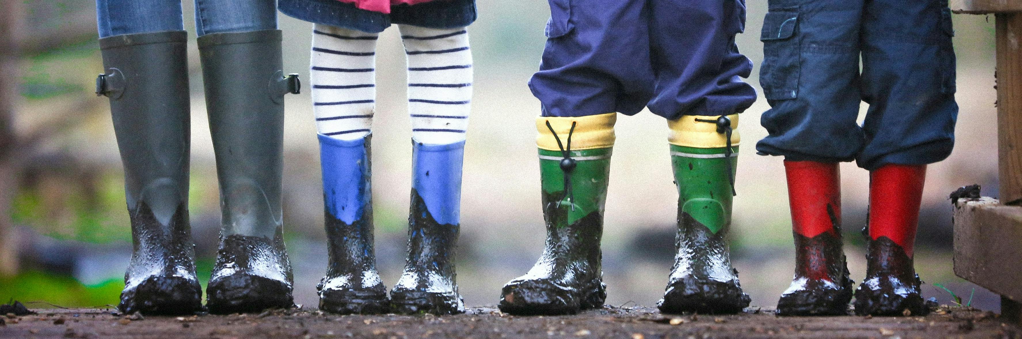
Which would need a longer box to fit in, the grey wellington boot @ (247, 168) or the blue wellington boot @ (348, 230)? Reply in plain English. The grey wellington boot.
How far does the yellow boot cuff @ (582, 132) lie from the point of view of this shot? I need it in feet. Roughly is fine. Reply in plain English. I'd estimate 6 feet.
